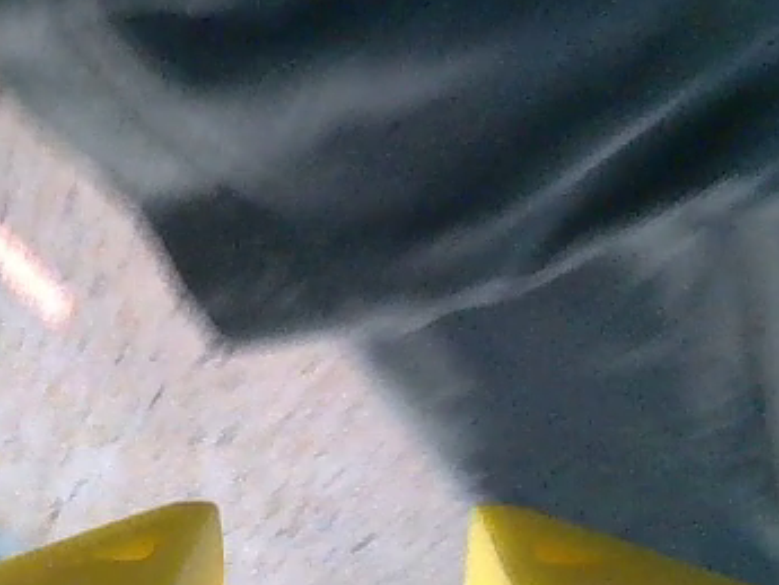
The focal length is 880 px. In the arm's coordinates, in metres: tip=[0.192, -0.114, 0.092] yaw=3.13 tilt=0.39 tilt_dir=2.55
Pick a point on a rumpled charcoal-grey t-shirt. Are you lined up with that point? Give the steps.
Rumpled charcoal-grey t-shirt: at (511, 23)
Where the gripper would land: (198, 149)
Error right in the image ≈ 0.056 m
Error up in the image ≈ 0.017 m
Image right, in the arm's axes = (cos(yaw), sin(yaw)) = (cos(3.13), sin(3.13)) = (-1.000, 0.012)
Image up, in the arm's axes = (-sin(yaw), cos(yaw)) = (-0.012, -1.000)
Move = error right × image right + error up × image up = 0.056 × (-1.000, 0.012) + 0.017 × (-0.012, -1.000) = (-0.056, -0.016) m
Goal = tip + move = (0.192, -0.114) + (-0.056, -0.016) = (0.136, -0.130) m
Length of the move = √((-0.056)² + (-0.016)²) = 0.058 m
Lined up (within 0.02 m)? 0.058 ≥ 0.02, so no
